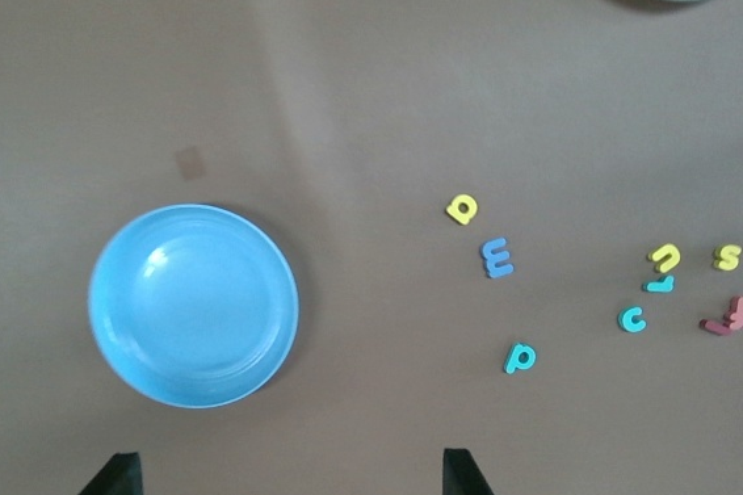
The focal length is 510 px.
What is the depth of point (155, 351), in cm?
50.8
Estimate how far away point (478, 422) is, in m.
0.525
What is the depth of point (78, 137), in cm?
48.7
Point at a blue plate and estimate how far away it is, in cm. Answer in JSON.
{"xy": [196, 302], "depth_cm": 50.2}
